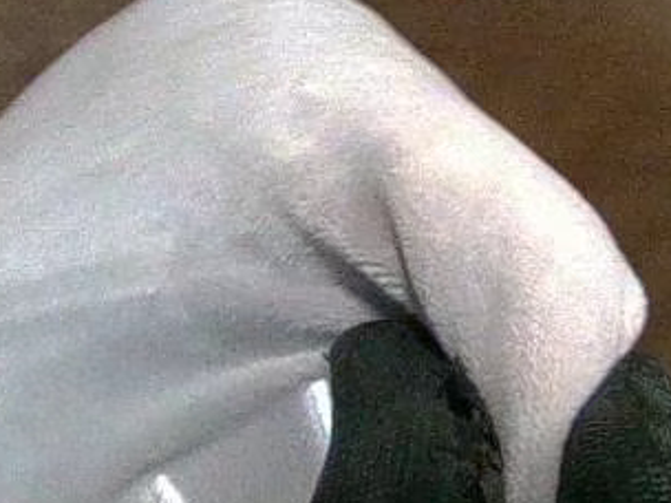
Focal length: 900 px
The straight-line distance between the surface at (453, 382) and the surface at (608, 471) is 0.016 meters.
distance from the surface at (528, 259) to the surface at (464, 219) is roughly 0.008 meters
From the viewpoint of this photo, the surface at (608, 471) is 0.060 meters away.
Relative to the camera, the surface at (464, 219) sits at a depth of 0.076 meters.
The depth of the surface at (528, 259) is 0.071 meters.
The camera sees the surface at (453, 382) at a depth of 0.072 meters.
